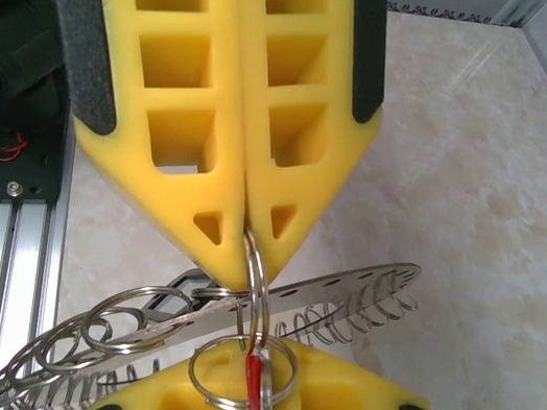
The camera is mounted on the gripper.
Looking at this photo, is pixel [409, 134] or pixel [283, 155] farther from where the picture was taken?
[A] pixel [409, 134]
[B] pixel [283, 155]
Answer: [A]
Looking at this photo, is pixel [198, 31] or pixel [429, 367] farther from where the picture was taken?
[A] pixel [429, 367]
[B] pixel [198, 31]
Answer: [A]
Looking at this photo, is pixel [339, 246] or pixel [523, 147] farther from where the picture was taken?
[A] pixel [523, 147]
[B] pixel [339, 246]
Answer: [A]
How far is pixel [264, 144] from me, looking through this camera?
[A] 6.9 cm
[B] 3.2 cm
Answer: [A]
